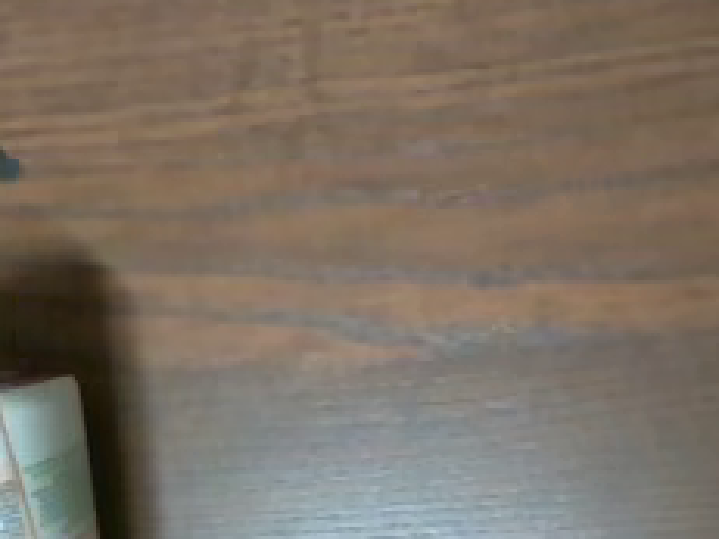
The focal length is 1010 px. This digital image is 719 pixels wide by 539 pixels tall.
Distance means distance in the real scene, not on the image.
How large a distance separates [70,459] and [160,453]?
0.129 ft

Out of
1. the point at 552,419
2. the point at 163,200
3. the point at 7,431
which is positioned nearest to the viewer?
the point at 7,431

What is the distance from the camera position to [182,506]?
1.109ft

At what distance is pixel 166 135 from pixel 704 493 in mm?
206

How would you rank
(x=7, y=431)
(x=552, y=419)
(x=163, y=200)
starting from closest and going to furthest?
(x=7, y=431) → (x=552, y=419) → (x=163, y=200)

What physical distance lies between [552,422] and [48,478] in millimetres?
152

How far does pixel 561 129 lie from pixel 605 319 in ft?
0.20

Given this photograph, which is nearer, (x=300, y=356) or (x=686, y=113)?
(x=686, y=113)

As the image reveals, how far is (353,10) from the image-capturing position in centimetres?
32.3

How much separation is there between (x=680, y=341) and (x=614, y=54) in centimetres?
8.9

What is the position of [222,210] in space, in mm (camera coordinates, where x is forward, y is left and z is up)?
(334, 44, 19)

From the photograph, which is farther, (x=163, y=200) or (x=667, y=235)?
(x=163, y=200)

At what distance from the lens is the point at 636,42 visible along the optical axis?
1.002ft

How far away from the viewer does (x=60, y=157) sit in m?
0.34

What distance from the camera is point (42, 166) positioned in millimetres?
347

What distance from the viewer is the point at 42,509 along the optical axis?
0.959 feet

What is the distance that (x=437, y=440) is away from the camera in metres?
0.32

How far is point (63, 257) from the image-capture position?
0.34 meters

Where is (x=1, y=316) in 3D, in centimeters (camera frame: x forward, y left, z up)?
(35.1, 12.2, -1.6)

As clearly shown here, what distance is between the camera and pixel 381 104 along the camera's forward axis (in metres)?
0.32

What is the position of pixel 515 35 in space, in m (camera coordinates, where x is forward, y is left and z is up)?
(0.313, -0.048, 0.072)

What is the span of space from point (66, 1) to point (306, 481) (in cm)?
17.7

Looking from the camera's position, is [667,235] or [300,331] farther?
[300,331]
